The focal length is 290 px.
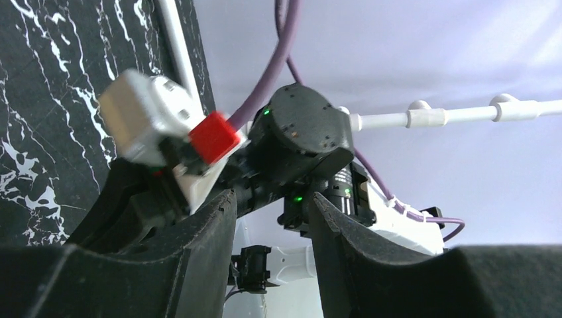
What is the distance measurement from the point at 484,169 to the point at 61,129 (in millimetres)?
881

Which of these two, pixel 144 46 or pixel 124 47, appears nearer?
pixel 124 47

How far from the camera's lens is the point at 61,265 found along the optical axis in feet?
0.108

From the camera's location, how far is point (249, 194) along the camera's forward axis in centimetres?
23.0

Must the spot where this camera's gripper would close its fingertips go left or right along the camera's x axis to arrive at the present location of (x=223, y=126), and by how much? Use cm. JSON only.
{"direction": "left", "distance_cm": 2.2}

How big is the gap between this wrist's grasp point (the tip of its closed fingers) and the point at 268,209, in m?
0.737

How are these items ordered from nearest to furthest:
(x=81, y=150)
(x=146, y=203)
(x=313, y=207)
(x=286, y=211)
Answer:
(x=313, y=207)
(x=146, y=203)
(x=286, y=211)
(x=81, y=150)

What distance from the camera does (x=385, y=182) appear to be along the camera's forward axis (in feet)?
2.570

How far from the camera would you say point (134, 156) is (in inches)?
5.18

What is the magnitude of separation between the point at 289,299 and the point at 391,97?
0.929 metres

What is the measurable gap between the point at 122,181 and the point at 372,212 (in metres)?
0.226

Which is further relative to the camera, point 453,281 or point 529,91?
point 529,91

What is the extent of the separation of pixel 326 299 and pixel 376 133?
687mm

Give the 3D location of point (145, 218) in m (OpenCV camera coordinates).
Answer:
(-0.073, 0.032, 0.160)

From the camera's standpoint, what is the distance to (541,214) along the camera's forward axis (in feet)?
2.532

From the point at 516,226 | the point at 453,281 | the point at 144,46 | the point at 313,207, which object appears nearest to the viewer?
the point at 453,281

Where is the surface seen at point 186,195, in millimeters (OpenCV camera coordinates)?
(-53, 20, 169)

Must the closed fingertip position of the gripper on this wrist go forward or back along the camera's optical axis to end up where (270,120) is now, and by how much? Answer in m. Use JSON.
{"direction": "forward", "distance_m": 0.036}

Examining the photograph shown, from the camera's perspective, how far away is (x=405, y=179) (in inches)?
30.44

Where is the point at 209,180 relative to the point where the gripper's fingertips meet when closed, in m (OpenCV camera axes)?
(-0.037, -0.007, 0.018)

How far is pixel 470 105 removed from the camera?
665 mm

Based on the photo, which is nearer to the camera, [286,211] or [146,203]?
[146,203]

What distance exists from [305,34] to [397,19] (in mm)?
201

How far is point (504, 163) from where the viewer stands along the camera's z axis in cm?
72.0

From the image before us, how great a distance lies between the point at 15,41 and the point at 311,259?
483 mm

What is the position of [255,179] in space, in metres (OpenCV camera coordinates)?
(-0.016, 0.015, 0.231)

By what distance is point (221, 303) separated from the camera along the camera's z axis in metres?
0.112
